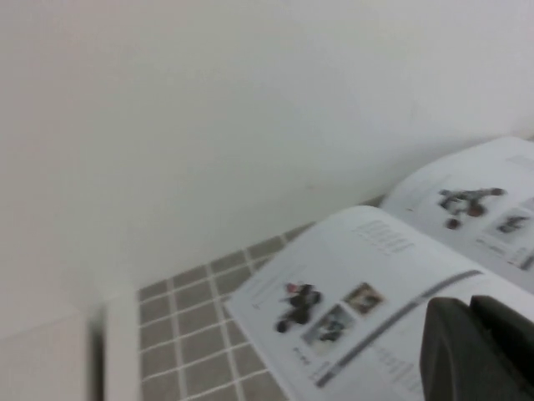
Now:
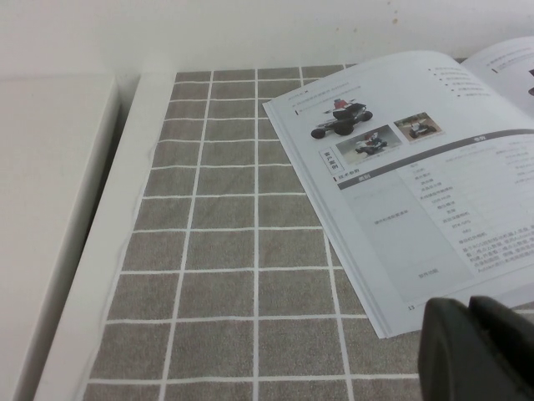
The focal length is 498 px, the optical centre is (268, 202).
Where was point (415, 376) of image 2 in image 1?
out of view
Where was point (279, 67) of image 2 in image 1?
[228, 253]
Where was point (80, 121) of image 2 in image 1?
[62, 380]
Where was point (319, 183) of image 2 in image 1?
[298, 385]
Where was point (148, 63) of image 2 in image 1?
[109, 291]
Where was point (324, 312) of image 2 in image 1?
out of view
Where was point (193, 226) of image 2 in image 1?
out of view
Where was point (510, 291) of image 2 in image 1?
out of view
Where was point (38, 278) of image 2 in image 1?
out of view
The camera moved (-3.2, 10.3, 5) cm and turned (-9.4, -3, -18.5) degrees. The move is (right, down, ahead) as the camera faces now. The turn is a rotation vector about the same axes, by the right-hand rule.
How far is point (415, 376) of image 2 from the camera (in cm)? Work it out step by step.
Same point in image 1: out of view, so can't triangulate
Depth by eye ≈ 26.2 cm
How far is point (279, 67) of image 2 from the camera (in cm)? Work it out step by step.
Same point in image 1: (228, 253)
Lens distortion: small
Corrected for the turn = (228, 253) rotated by (9.4, 3, 18.5) degrees = (253, 161)
Parallax in y = 161 - 67 = 94 px
Pixels from centre = 161 - 202 = -41 px
Depth = (focal length · move down - pixels from centre · move ahead) / parallax = (498 · 10.3 - (-41) · 5) / 94 = (5129.4 - (-205)) / 94 = 5334.4 / 94 = 56.7 cm
